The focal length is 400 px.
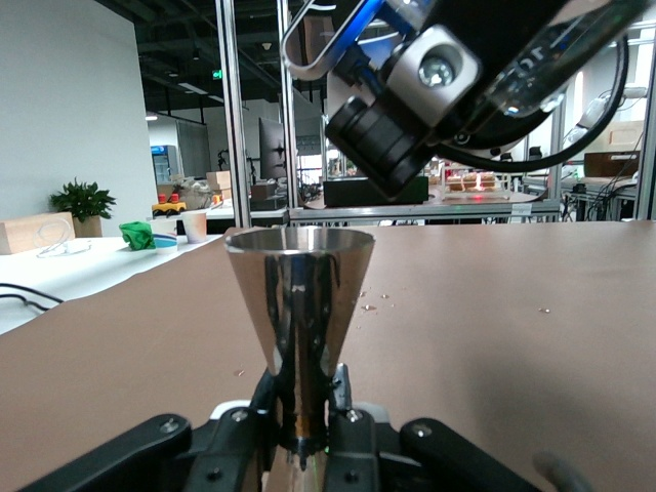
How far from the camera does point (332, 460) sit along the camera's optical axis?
0.301ft

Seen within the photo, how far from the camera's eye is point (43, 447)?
0.929ft

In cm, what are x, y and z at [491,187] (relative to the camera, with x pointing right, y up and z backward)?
(81.1, 32.1, -200.3)

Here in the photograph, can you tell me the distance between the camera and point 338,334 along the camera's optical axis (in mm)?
120

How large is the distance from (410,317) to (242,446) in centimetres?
41.0

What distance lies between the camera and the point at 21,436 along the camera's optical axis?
297mm

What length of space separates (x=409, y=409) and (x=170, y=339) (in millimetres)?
289

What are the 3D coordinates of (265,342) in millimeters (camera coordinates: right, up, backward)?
(-20, -28, -120)

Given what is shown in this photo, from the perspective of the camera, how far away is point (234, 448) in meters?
0.099

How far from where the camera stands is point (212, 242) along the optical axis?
42.39 inches

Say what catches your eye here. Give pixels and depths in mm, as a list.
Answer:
- steel cup (299, 292): 108 mm

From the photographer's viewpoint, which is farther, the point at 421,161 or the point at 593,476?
the point at 593,476

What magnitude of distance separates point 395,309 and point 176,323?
0.283 metres

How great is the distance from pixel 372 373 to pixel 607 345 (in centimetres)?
24.1

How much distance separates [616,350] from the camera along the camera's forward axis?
0.384 m

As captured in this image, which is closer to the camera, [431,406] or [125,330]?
[431,406]

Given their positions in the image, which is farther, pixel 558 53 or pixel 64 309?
pixel 64 309

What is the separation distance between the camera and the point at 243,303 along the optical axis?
572 mm
